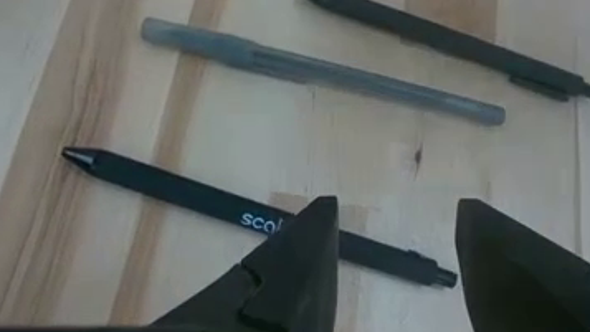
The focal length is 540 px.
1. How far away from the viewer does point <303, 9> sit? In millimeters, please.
Roughly 222 millimetres
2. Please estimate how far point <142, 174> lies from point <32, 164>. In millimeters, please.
Roughly 37 millimetres
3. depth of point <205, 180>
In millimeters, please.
Roughly 198 millimetres
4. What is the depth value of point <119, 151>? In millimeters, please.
Roughly 195 millimetres
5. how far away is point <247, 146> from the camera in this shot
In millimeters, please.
Roughly 203 millimetres
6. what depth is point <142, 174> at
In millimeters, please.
Roughly 188 millimetres
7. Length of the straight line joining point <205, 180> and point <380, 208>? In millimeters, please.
Roughly 67 millimetres
